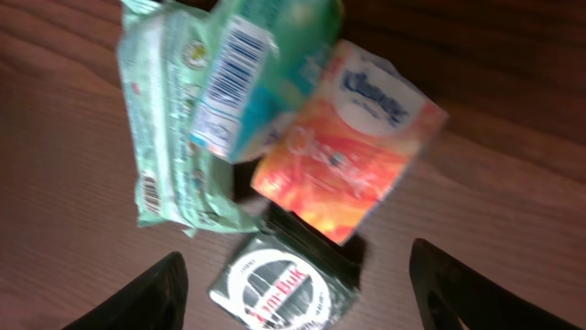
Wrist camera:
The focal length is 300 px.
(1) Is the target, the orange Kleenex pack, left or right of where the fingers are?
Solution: Right.
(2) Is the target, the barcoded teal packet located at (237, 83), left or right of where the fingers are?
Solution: Left.
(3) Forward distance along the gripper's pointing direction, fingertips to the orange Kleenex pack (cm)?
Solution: 4.1 cm.
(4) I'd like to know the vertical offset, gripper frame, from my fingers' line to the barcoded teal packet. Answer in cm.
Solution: 5.4 cm up.
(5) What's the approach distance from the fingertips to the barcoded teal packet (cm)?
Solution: 3.3 cm.
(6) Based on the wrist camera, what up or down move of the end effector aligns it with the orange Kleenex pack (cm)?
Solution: 2.3 cm up.
